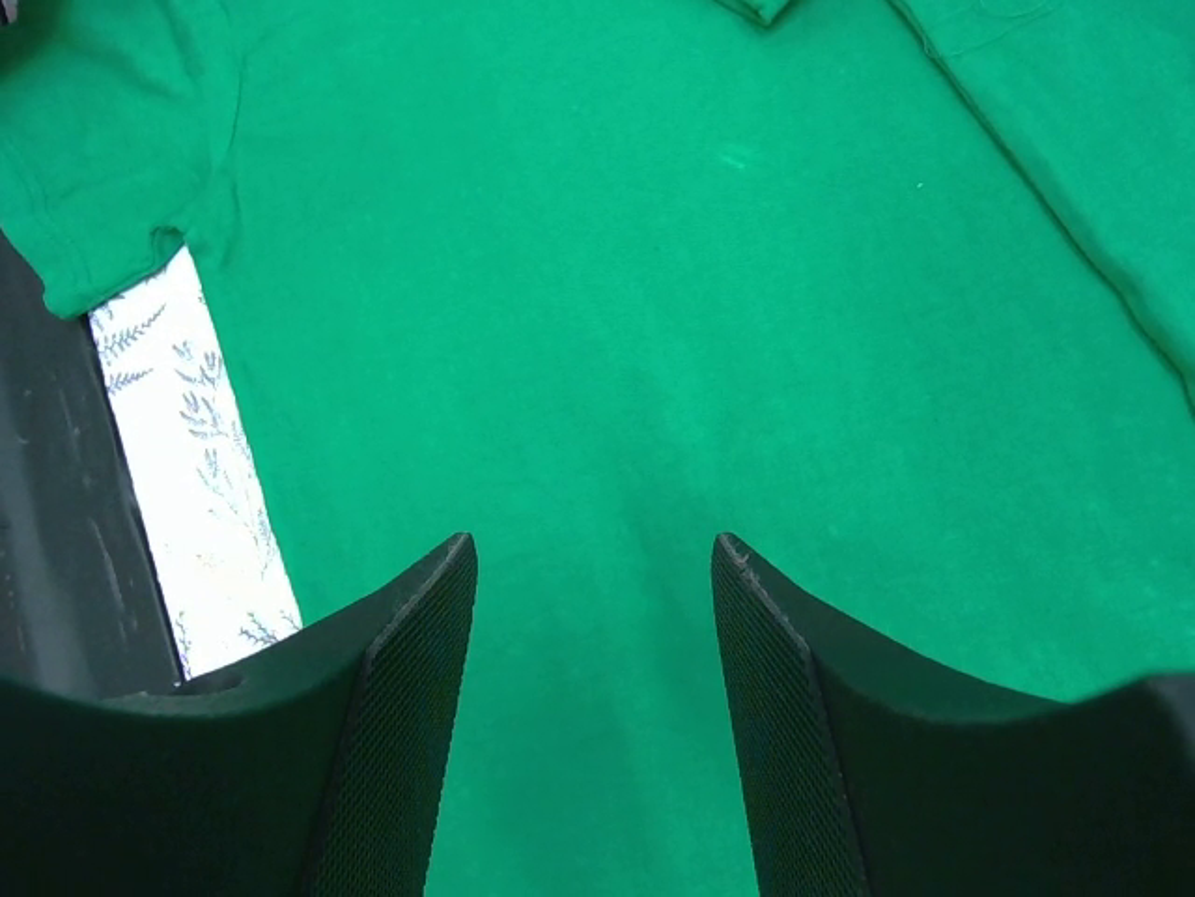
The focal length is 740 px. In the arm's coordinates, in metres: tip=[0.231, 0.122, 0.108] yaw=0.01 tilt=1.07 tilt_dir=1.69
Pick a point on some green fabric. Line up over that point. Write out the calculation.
Green fabric: at (590, 284)
Going straight down, the gripper lands at: (654, 569)
Error right in the picture: about -0.021 m
Error up in the picture: about 0.099 m
Picture right, in the arm's axes = (cos(yaw), sin(yaw)) = (cos(0.01), sin(0.01)) = (1.000, 0.010)
Picture up, in the arm's axes = (-sin(yaw), cos(yaw)) = (-0.010, 1.000)
Move = error right * picture right + error up * picture up = -0.021 * (1.000, 0.010) + 0.099 * (-0.010, 1.000) = (-0.022, 0.099) m
Target = tip + move = (0.231, 0.122) + (-0.022, 0.099) = (0.209, 0.221) m
Length of the move = sqrt((-0.022)^2 + 0.099^2) = 0.101 m
Lined up to begin with (within 0.02 m)? 0.101 >= 0.02, so no
